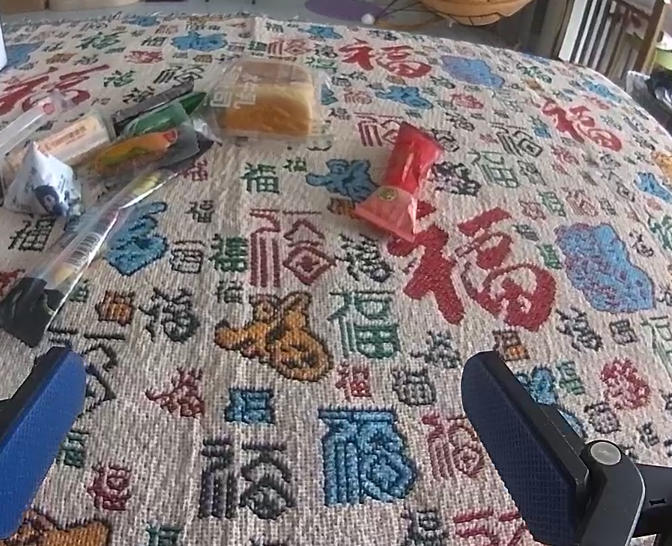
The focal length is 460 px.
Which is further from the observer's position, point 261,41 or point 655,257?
point 261,41

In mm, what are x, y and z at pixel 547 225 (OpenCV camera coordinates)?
(179, -35, 359)

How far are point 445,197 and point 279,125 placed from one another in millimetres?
145

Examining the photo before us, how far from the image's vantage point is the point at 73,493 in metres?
0.168

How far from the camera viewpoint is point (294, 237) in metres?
0.308

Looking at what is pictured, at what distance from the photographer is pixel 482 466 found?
21.5 cm

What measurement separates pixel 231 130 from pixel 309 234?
0.363ft

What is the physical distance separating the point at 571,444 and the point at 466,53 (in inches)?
26.97

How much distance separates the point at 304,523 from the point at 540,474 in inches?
5.50

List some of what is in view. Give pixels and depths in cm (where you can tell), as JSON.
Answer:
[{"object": "wrapped bread", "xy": [272, 103], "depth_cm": 34.4}, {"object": "red packet", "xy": [399, 186], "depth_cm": 32.1}, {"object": "long clear tube pack", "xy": [72, 265]}]

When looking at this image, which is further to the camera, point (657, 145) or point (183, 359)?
point (657, 145)

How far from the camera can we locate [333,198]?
0.339 metres

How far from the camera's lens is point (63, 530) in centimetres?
15.6

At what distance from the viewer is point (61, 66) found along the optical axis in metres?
0.443

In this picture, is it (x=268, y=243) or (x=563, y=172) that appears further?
(x=563, y=172)

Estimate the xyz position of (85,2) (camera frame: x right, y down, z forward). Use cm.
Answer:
(-141.1, -155.1, 204.7)

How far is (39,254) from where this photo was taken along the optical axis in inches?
10.11

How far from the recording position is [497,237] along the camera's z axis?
13.33 inches
